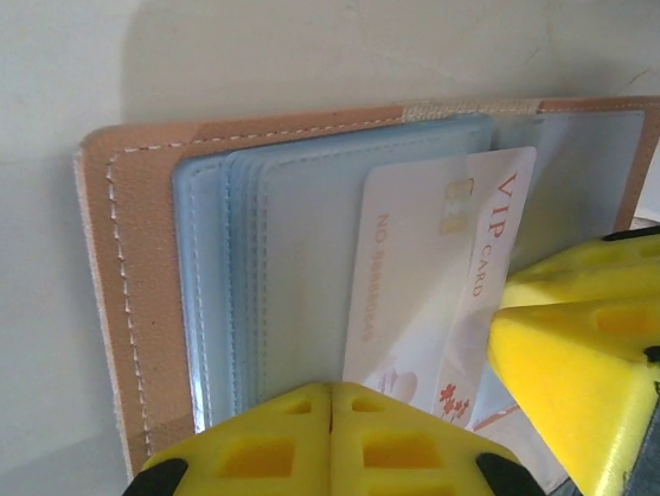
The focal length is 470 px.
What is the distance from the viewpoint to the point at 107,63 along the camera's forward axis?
5.8 centimetres

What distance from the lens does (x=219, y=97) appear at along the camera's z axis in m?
0.069

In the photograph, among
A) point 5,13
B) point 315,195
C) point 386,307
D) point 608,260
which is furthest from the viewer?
point 608,260

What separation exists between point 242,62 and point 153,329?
0.042m

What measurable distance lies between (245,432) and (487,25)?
0.092 m

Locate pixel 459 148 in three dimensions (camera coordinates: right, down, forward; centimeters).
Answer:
(2.5, -1.9, 9.0)

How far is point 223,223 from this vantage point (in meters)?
0.068

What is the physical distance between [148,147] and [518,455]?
21.0cm

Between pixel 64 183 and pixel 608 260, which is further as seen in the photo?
pixel 608 260

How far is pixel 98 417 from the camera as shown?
0.077 metres

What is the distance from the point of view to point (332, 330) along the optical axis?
0.284 feet

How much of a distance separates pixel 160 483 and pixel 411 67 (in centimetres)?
8.0

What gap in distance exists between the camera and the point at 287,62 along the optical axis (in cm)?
7.3

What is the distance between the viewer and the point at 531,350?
0.098 meters

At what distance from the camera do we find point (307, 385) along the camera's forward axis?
0.088m

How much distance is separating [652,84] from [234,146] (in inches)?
6.20

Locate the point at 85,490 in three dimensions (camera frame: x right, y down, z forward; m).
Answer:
(-0.042, 0.042, 0.080)

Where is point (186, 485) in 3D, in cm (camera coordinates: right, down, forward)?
(-1.8, 3.0, 5.9)

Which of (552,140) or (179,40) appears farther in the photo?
(552,140)

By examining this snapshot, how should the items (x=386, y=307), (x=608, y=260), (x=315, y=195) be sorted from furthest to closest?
(x=608, y=260) > (x=386, y=307) > (x=315, y=195)

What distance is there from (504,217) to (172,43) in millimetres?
81

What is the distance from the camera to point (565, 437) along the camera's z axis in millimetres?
92
